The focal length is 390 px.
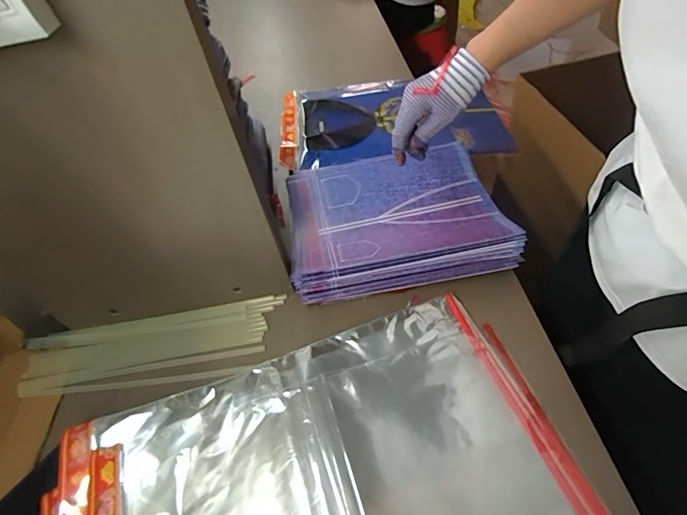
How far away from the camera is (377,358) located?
46.1 centimetres

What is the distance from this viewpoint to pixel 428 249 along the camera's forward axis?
47.5cm

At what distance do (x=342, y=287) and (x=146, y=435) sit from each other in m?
0.27

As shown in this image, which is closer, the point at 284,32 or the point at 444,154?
the point at 444,154

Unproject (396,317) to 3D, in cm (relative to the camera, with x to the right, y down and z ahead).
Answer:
(6.7, 7.5, 48.3)

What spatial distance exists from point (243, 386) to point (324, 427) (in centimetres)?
10.7

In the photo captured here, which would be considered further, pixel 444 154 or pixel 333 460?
pixel 444 154

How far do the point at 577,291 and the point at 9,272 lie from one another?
0.91 m

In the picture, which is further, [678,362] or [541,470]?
[541,470]

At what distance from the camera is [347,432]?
0.42 meters

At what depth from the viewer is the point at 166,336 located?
52.0cm

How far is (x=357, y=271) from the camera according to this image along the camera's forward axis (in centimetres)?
47.3

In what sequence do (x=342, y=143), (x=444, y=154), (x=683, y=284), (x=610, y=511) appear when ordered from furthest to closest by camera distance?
(x=342, y=143) → (x=444, y=154) → (x=610, y=511) → (x=683, y=284)

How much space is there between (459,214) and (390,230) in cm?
10.0

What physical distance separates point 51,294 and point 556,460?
27.11 inches

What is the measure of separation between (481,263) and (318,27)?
1276mm

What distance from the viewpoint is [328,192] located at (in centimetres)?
59.2

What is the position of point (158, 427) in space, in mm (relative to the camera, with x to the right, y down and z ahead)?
(-201, 185, 435)

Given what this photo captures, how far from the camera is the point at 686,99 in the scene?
0.19m

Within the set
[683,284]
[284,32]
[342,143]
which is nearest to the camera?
[683,284]

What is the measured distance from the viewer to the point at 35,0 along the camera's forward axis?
0.25 meters

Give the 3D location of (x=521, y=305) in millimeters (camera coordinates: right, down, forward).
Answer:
(230, 62, 495)

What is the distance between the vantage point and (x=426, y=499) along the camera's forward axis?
14.97 inches
